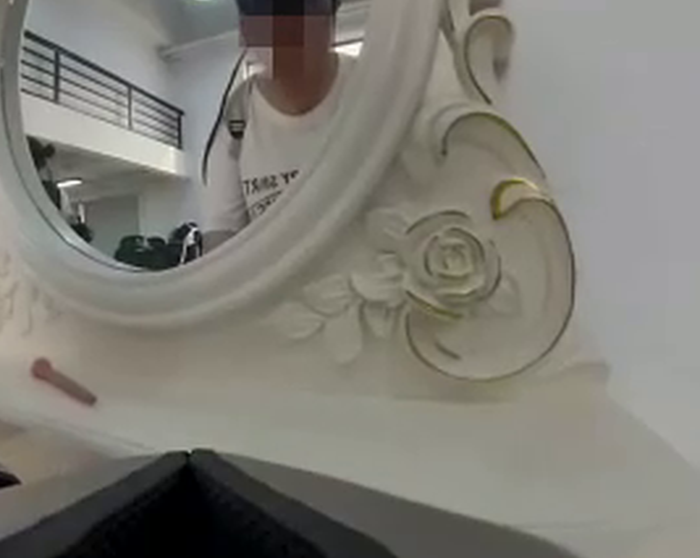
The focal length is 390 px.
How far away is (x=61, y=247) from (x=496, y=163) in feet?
1.32

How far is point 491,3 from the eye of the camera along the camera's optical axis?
0.26 metres

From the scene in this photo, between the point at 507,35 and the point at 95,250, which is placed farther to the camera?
the point at 95,250

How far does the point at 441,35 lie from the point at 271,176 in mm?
166

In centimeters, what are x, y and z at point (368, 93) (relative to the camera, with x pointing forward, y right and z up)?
(26.8, 1.8, 12.6)

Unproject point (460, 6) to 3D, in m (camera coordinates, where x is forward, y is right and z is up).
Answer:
(0.261, 0.090, 0.186)

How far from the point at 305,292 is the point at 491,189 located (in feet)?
0.48

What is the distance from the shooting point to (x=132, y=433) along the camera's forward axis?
0.810ft

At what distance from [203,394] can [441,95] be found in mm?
286

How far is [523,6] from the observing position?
265 mm

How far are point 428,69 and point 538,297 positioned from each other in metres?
0.17

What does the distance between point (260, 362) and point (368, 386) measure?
0.275 ft

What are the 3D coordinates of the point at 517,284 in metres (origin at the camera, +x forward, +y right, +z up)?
(0.271, 0.109, -0.004)

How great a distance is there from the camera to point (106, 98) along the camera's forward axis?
33.8cm

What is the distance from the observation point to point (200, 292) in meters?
0.29

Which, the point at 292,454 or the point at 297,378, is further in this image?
the point at 297,378

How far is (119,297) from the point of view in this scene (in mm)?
305

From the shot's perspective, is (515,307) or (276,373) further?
(276,373)

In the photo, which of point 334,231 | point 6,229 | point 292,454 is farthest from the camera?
point 6,229

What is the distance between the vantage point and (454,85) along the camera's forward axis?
0.27 metres

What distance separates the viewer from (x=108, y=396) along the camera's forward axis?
270 millimetres

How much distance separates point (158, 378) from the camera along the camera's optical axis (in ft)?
1.04

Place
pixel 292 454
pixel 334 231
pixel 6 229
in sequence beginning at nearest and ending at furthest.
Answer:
1. pixel 292 454
2. pixel 334 231
3. pixel 6 229
